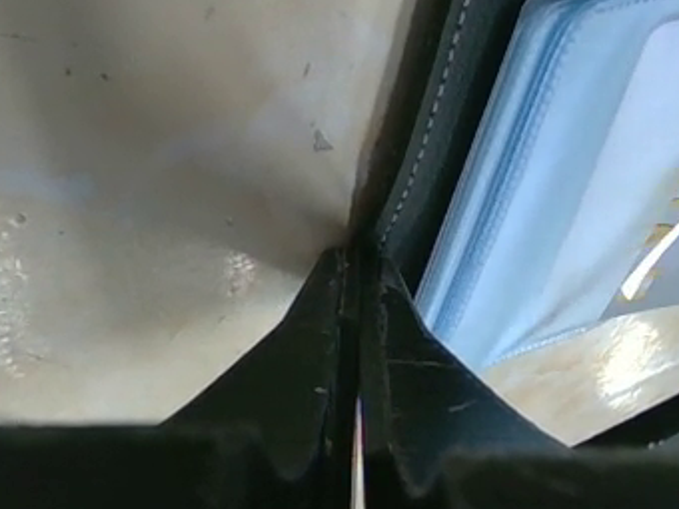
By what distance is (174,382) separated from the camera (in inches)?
6.09

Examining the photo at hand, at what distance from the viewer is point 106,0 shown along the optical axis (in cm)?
9.3

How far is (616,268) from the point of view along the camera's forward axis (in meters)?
0.183

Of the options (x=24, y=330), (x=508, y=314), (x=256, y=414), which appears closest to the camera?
(x=256, y=414)

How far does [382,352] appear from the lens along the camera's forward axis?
10.0cm

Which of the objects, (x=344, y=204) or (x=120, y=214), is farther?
(x=344, y=204)

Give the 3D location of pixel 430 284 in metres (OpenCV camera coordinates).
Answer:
(0.016, 0.005, 0.153)

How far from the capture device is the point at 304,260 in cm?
14.6

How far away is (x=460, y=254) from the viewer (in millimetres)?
149

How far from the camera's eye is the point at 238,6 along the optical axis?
10.1 centimetres

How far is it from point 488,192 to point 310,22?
4.6 centimetres

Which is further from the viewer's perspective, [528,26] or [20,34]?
[528,26]

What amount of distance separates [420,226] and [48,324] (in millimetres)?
60

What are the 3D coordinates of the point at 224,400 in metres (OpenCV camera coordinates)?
(-0.011, 0.014, 0.088)

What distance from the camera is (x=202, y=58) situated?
10.4 centimetres

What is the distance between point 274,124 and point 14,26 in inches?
1.53

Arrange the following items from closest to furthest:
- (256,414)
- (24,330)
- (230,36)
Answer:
1. (256,414)
2. (230,36)
3. (24,330)

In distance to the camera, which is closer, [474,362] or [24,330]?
[24,330]

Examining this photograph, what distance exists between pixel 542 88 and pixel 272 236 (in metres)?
0.047

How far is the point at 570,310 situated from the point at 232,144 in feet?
0.326

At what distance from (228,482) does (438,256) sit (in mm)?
115

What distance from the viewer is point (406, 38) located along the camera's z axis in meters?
0.118

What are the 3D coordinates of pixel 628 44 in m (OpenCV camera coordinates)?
(0.044, -0.032, 0.128)
